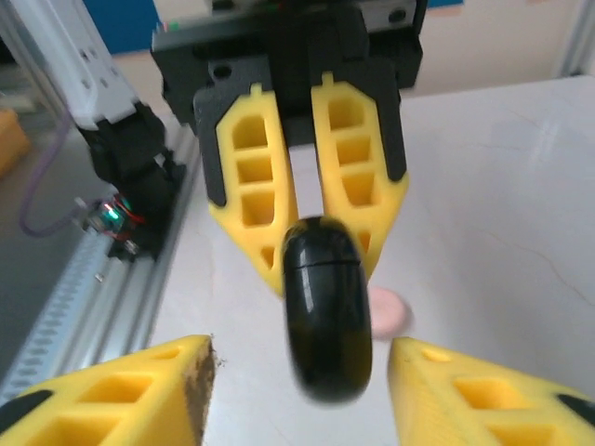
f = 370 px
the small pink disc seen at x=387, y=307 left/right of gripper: right
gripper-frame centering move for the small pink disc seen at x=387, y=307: 0.080 m to the right / 0.146 m down
